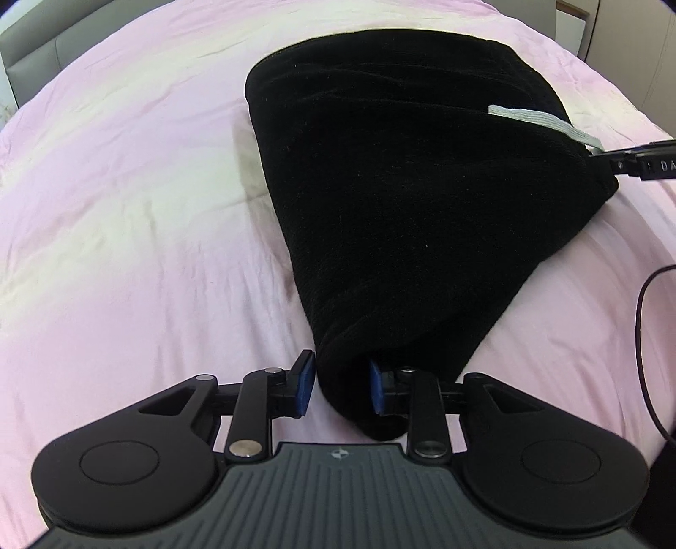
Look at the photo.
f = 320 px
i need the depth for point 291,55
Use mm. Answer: about 235 mm
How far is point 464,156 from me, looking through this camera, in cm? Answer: about 18.4 cm
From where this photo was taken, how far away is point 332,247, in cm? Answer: about 15.6 cm
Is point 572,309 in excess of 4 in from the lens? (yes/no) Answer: yes
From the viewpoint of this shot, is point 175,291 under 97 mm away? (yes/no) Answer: no
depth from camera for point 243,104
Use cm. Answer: about 29.5 cm
